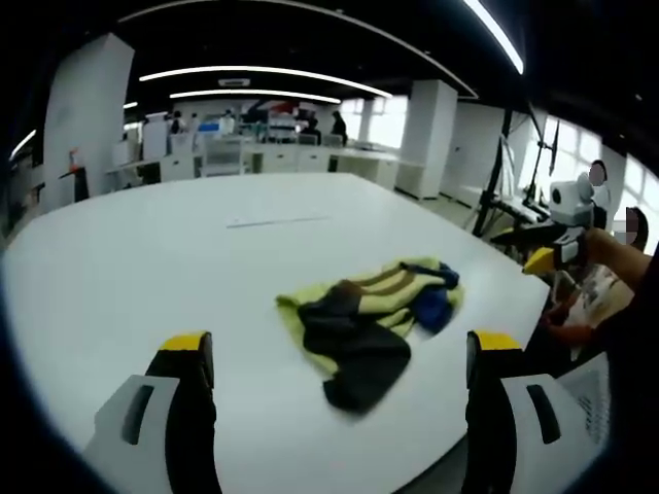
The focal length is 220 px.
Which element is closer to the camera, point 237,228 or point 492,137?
point 237,228

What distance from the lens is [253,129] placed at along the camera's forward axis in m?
4.697

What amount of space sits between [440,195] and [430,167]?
94.0cm

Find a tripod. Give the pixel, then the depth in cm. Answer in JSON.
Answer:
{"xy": [495, 177], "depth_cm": 71.2}

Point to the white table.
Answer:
[124,257]

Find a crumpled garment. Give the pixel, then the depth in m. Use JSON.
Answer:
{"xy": [362, 318], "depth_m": 0.273}

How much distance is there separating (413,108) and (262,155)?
3360 mm

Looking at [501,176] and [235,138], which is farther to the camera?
[235,138]

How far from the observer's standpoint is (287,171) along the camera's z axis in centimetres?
241.9

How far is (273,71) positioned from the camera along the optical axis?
139.82 inches

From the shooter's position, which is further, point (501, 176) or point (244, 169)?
point (244, 169)

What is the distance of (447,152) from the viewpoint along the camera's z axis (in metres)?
3.881

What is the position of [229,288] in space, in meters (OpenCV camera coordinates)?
(-0.175, 0.072, 0.315)

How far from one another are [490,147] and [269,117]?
207.03 inches

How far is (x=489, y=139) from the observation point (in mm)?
3271

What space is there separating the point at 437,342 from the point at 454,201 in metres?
4.858

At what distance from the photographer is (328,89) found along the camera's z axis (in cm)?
520.7

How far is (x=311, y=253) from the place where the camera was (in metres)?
0.442

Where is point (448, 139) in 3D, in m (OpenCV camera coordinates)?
(2.265, -2.151, 3.732)

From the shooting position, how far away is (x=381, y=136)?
506.2cm
